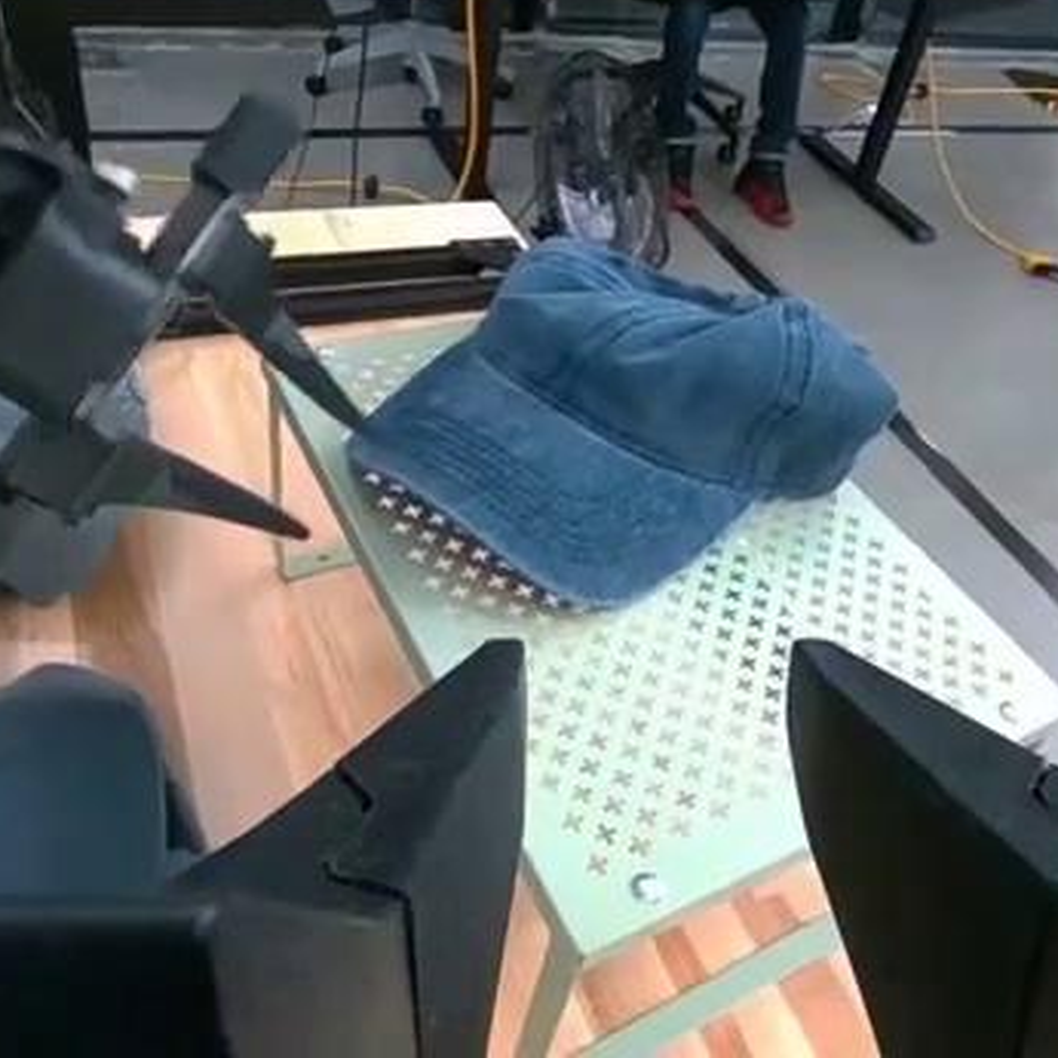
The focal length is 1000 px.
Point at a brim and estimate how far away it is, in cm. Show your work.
Position in the image: (596, 519)
Opposite edges: (388, 402), (688, 563)
Size in the image = sqrt((688 - 388)^2 + (563 - 402)^2) = 340 px
Actual size ≈ 14.1 cm
Distance from the camera = focal length * actual size / size in the image = 1000 * 14.1 / 340 = 41.5 cm
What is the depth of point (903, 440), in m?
2.333
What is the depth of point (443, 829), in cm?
6.6
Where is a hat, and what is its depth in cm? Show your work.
Position in the image: (642, 403)
Opposite edges: (495, 298), (732, 520)
Size in the image = sqrt((732 - 495)^2 + (520 - 298)^2) = 325 px
Actual size ≈ 14.4 cm
Distance from the camera = focal length * actual size / size in the image = 1000 * 14.4 / 325 = 44.3 cm
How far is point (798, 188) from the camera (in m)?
3.334
